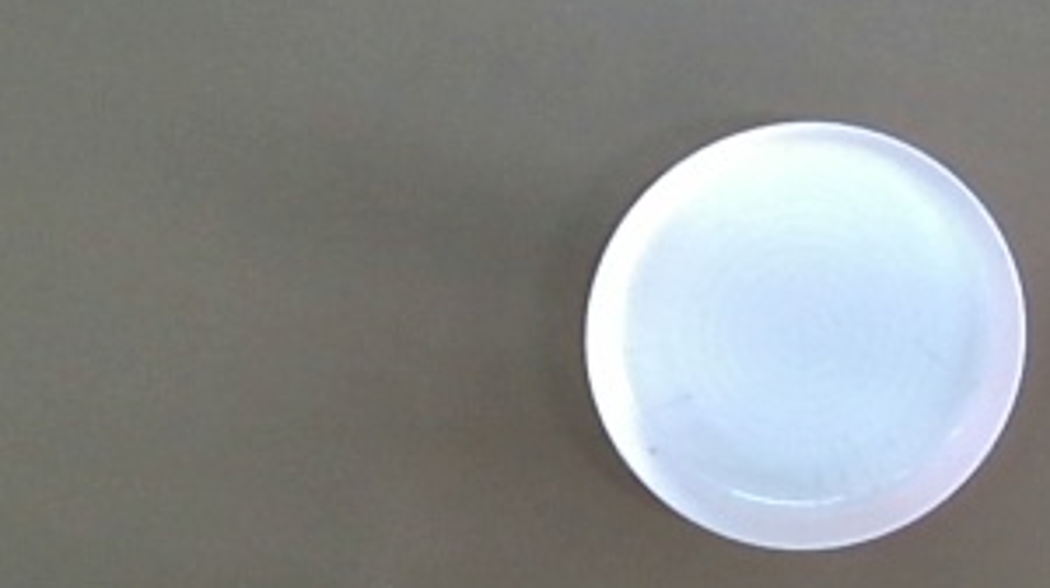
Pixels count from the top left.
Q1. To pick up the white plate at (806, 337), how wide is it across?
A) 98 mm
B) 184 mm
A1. B

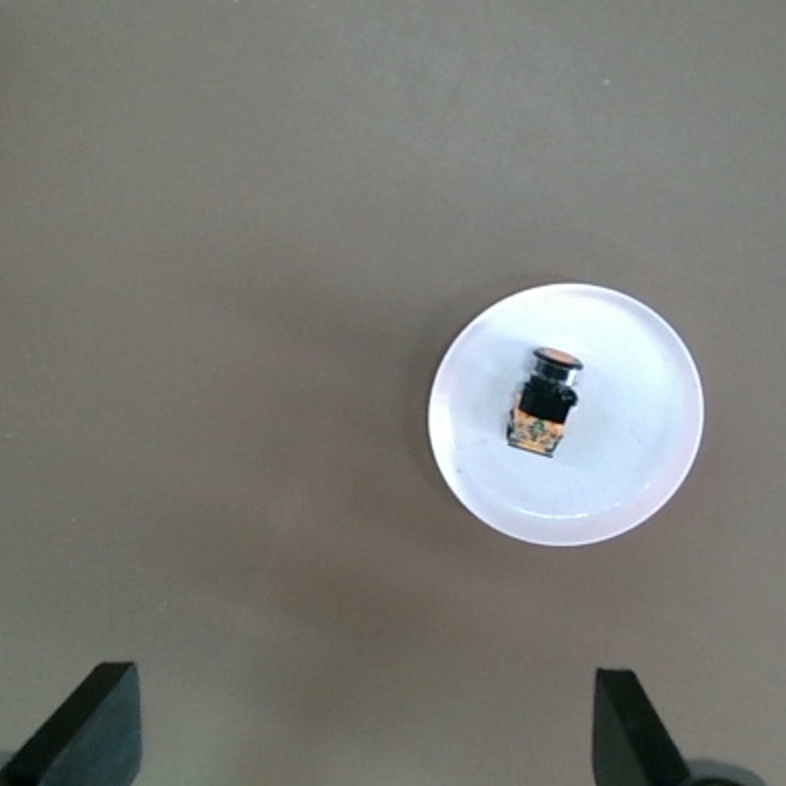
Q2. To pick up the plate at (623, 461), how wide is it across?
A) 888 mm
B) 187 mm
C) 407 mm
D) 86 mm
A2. B

